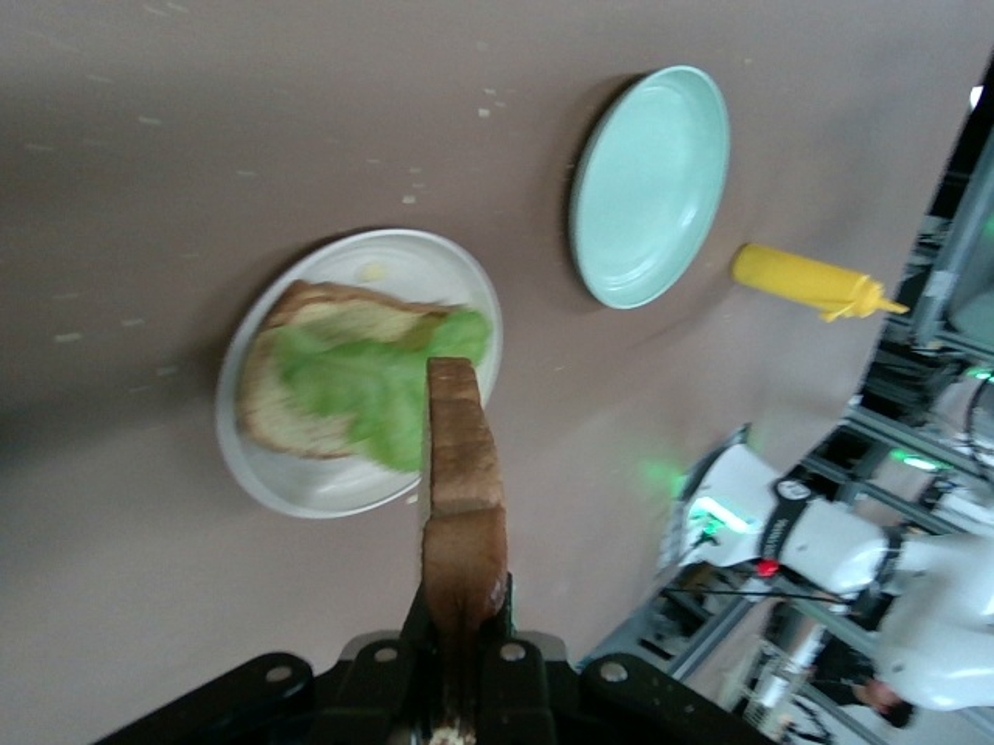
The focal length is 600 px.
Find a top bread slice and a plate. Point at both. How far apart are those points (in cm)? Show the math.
Top bread slice: pixel (333, 311), depth ≈ 35.8 cm
Plate: pixel (654, 163), depth ≈ 52.7 cm
Difference across the image ≈ 27.8 cm
Depth difference = 52.7 - 35.8 = 16.9 cm
Straight-line distance = √(difference across the image² + depth difference²) = √(27.8² + 16.9²) = 32.5 cm
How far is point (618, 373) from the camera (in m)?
0.65
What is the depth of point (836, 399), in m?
1.37
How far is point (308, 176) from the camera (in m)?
0.34
